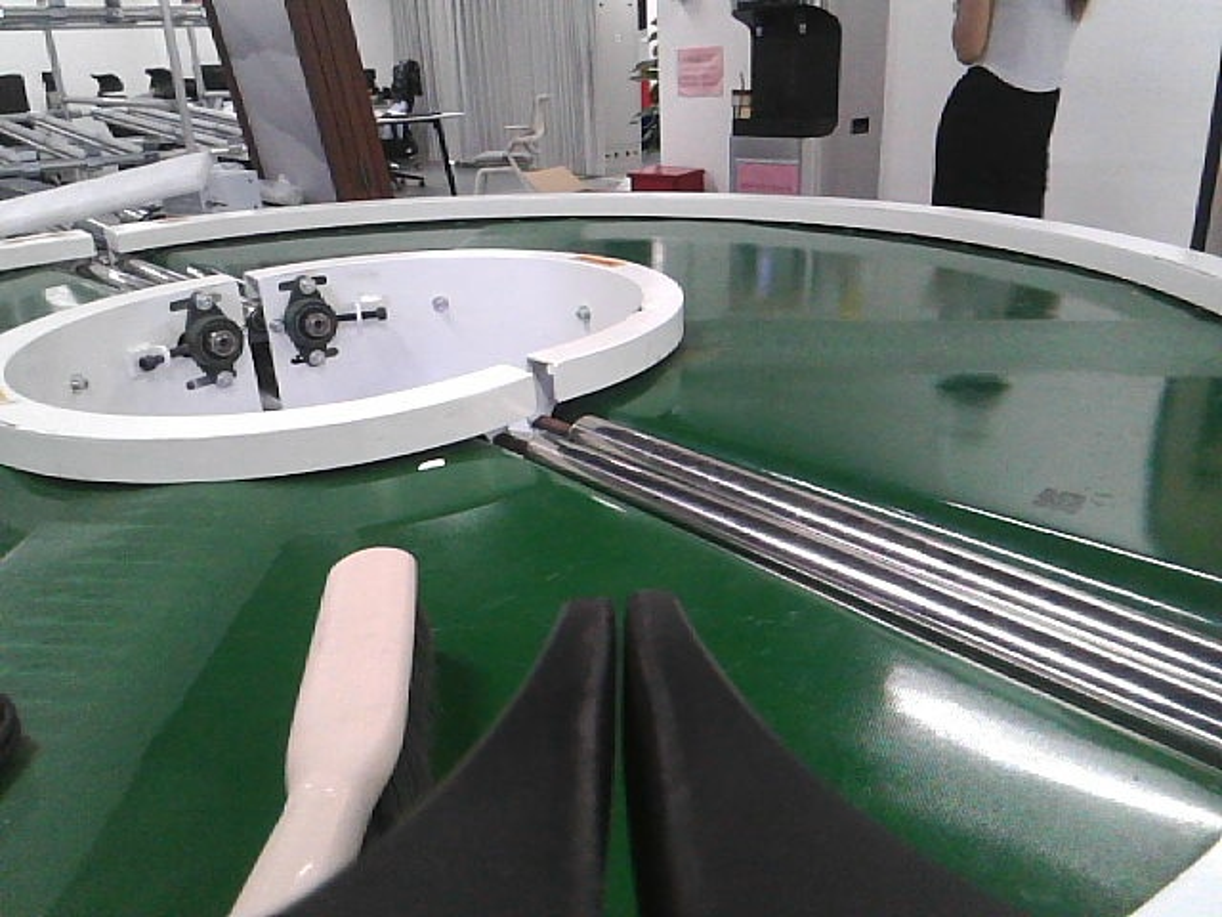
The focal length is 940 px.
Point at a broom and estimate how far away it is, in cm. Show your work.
Location: (354, 698)
Edge pixels: (291, 725), (427, 765)
Size in pixels = √((427 − 291)² + (765 − 725)²) = 142 px
Real size ≈ 4.6 cm
Depth = focal length × real size ÷ size in pixels = 940 × 4.6 ÷ 142 = 30.5 cm
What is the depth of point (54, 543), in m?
0.553
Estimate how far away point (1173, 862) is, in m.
0.305
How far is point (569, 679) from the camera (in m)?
0.106
